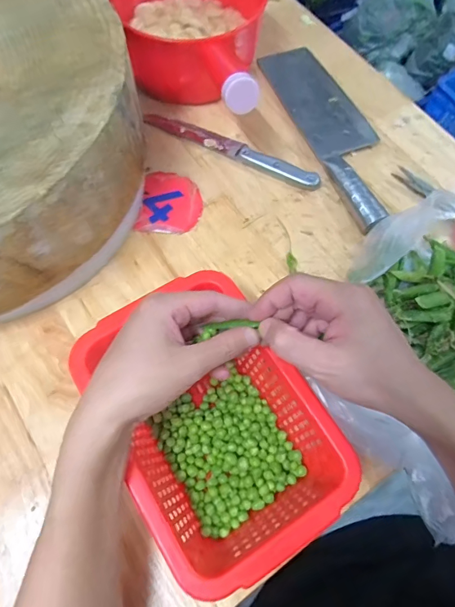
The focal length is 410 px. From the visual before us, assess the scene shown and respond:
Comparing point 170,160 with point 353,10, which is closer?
point 170,160

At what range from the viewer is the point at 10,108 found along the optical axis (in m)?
0.359

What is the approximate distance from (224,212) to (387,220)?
0.186 m

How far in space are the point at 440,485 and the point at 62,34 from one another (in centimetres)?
53.0

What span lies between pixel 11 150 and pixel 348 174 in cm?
36.5

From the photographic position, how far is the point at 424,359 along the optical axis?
424 mm

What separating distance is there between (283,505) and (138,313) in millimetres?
203

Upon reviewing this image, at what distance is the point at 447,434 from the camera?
28.4 centimetres

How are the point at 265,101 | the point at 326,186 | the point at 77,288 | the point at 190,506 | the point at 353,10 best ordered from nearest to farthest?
the point at 190,506, the point at 77,288, the point at 326,186, the point at 265,101, the point at 353,10

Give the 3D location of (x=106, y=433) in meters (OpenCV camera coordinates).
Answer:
(-0.081, 0.086, 0.274)

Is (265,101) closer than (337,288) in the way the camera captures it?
No

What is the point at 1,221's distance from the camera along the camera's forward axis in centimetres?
30.5

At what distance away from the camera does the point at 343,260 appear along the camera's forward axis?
1.562ft

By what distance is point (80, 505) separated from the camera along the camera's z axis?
0.274 m

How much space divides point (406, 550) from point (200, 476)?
11.96 inches

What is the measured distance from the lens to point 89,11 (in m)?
0.398

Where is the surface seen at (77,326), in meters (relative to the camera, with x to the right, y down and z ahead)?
(-0.159, 0.025, 0.438)

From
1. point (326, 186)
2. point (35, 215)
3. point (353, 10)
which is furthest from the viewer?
point (353, 10)

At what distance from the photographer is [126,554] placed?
1.167ft

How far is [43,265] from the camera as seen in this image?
37.6 cm

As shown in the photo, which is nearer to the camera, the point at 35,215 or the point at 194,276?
the point at 35,215

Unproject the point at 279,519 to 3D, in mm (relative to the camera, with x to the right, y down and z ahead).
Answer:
(41, 171, 327)

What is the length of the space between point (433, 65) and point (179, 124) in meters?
1.140
